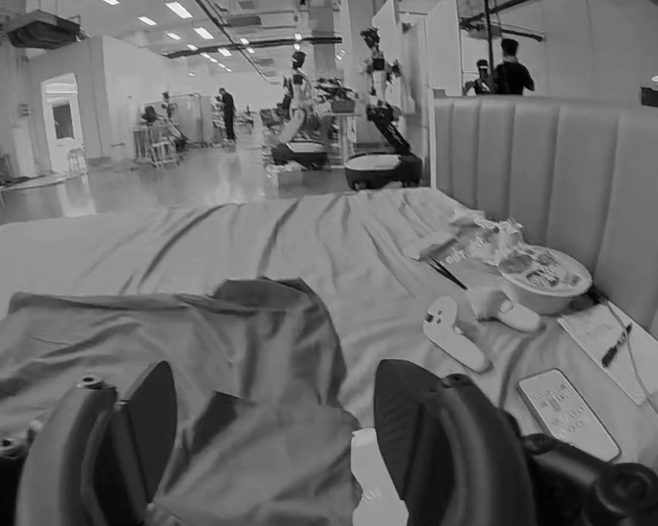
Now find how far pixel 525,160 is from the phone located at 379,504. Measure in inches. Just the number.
29.9

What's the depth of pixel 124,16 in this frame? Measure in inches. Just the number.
205.9

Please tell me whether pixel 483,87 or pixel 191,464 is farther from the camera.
pixel 483,87

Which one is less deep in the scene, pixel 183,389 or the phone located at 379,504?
phone located at 379,504

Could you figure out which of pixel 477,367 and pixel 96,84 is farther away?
pixel 96,84

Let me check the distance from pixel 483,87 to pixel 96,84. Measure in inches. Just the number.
285.8

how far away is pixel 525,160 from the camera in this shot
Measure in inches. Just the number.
27.6

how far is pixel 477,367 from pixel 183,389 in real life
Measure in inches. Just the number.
15.2

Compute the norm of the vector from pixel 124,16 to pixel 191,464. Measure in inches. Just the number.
346.7

